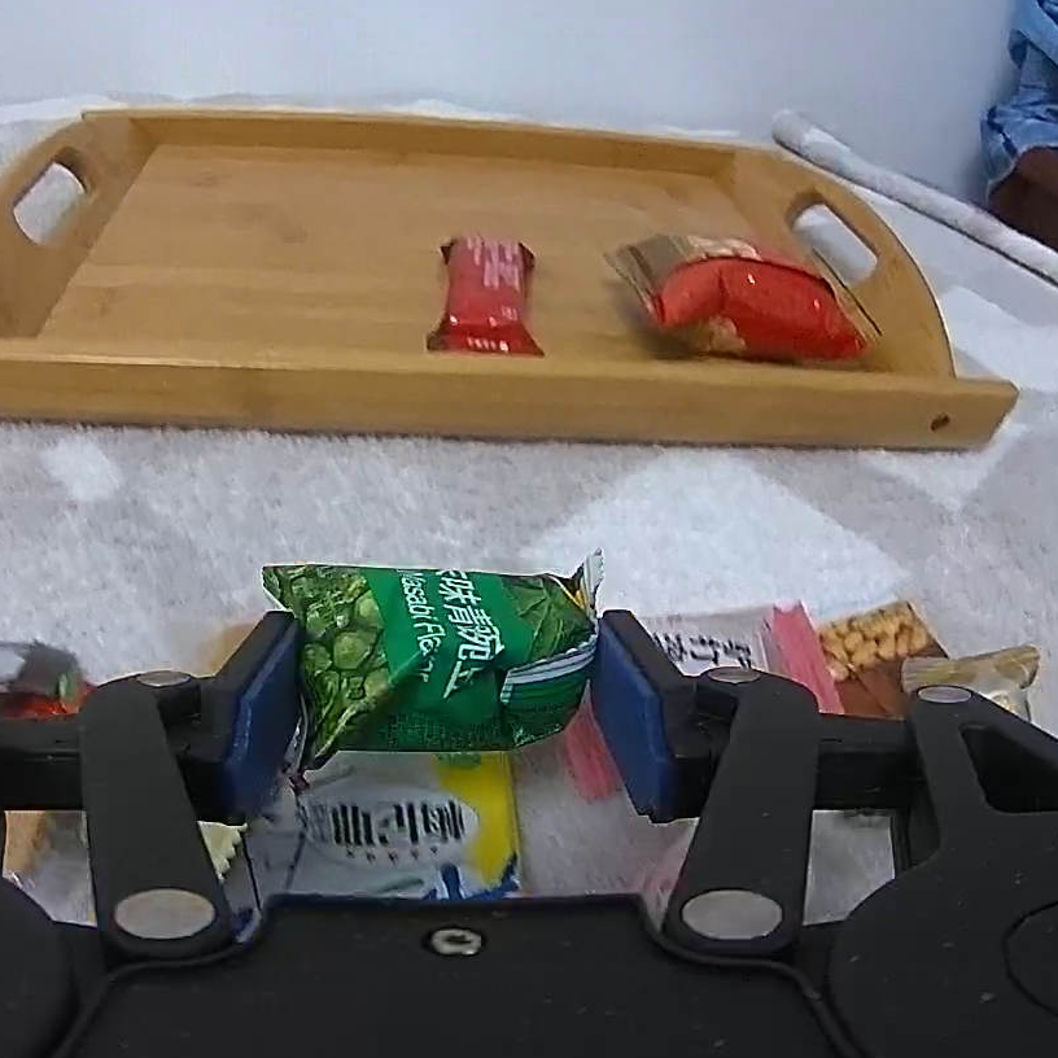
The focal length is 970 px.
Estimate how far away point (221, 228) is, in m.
0.392
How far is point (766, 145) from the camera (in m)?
0.676
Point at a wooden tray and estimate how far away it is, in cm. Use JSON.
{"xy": [202, 394], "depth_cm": 27.9}
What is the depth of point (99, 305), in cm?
33.3
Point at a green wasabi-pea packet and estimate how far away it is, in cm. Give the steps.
Position in the image: (436, 654)
Opposite edges: (427, 569), (443, 754)
Size in the image = √((443 - 427)² + (754 - 569)²) = 186 px
Actual size ≈ 2.9 cm
Distance from the camera = focal length · actual size / size in the image = 970 · 2.9 / 186 = 15.1 cm
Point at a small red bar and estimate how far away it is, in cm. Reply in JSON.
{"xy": [488, 294], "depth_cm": 32.5}
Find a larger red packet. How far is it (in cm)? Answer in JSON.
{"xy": [753, 301], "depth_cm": 31.7}
